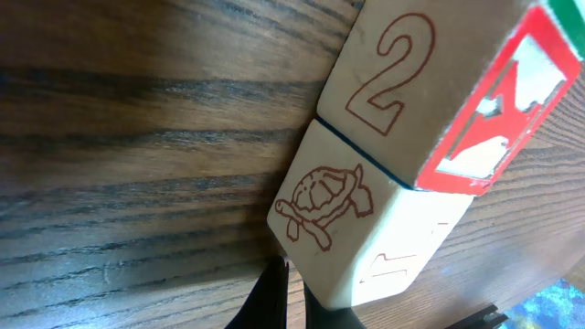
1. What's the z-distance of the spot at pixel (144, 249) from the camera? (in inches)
about 3 in
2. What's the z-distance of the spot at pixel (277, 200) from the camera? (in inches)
about 3 in
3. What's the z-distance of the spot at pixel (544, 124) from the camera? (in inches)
about 5 in
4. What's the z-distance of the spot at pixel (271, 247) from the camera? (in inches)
about 4 in
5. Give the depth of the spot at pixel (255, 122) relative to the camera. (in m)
about 0.06 m
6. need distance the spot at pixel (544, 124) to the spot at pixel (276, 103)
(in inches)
about 6 in
